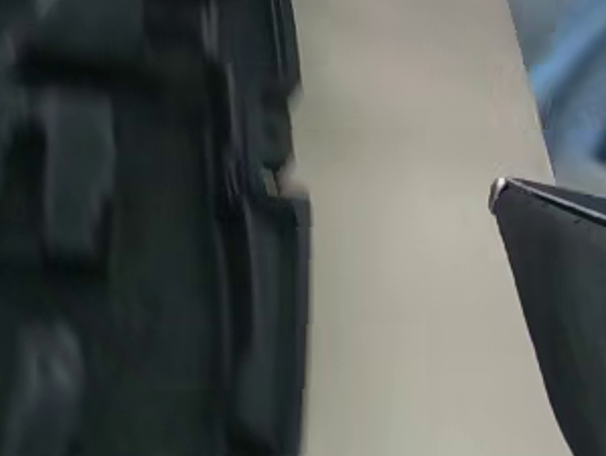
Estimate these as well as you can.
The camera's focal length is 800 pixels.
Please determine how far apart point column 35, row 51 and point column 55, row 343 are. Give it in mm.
97 mm

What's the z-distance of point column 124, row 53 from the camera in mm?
244 mm

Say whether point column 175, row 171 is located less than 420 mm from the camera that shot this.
yes

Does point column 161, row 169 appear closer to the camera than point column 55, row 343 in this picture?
no

